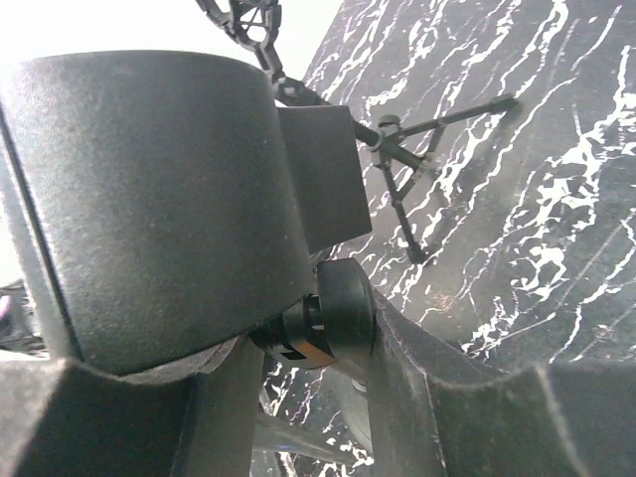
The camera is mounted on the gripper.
deeper object, the spot at pixel <488, 178> vs the spot at pixel <98, 138>: the spot at pixel <488, 178>
closest to lens, the spot at pixel <596, 245> or the spot at pixel <511, 181>: the spot at pixel <596, 245>
nearer to lens (the spot at pixel <180, 453> / the spot at pixel <376, 28>): the spot at pixel <180, 453>
distance between the spot at pixel <511, 181> and the spot at pixel <180, 453>: 0.358 m
Euclidean the spot at pixel <376, 28>–the spot at pixel <596, 245>: 0.425 m
camera-to-spot at pixel <72, 341> distance: 0.062 m
the spot at pixel <98, 138> → the spot at pixel <72, 341> length: 0.033 m
